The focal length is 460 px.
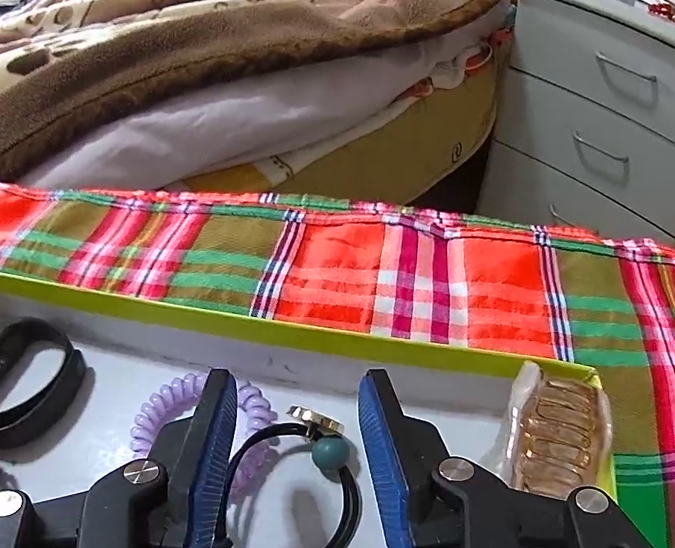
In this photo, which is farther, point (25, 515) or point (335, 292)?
point (335, 292)

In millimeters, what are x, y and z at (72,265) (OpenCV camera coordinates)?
(-137, -4, 210)

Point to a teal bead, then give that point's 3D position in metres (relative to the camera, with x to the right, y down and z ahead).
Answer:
[331,455], at (-0.001, 0.060, 0.143)

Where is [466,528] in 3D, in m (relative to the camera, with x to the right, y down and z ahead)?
(0.022, 0.041, 0.065)

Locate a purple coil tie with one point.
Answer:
(179,403)

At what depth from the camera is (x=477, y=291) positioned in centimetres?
20.3

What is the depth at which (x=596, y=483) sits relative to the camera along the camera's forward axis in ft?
0.336

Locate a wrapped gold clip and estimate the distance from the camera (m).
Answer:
(559,432), 0.113 m

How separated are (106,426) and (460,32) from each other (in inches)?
26.46

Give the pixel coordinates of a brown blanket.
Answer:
(74,68)

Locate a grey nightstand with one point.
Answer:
(618, 127)

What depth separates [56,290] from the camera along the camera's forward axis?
166 mm

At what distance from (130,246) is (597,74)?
66.8cm

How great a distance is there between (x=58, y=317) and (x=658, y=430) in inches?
10.56

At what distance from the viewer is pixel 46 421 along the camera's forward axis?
5.77 inches

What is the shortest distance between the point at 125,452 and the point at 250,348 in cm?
6.2

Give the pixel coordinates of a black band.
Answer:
(22, 384)

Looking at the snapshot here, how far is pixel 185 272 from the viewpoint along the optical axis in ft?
0.681

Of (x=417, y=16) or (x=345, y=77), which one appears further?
(x=417, y=16)

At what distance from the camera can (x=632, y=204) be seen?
2.047 feet

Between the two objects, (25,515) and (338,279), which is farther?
(338,279)

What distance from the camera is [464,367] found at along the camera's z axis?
5.97 inches

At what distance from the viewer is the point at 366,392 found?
111 millimetres
